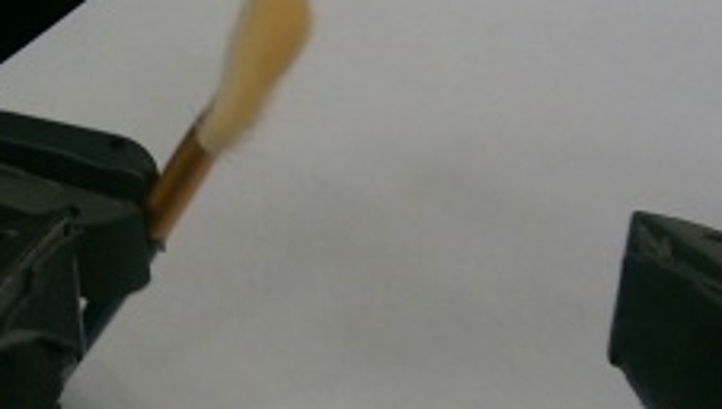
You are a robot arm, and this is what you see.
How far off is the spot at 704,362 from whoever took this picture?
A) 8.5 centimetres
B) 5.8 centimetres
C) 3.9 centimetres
A
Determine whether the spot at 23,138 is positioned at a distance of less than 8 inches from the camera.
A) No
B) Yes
B
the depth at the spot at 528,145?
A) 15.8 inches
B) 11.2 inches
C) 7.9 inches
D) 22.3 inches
B
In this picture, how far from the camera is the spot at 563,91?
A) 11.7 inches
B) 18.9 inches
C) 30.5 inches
A
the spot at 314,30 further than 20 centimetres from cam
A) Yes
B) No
A
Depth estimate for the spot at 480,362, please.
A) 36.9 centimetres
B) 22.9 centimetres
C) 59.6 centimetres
B
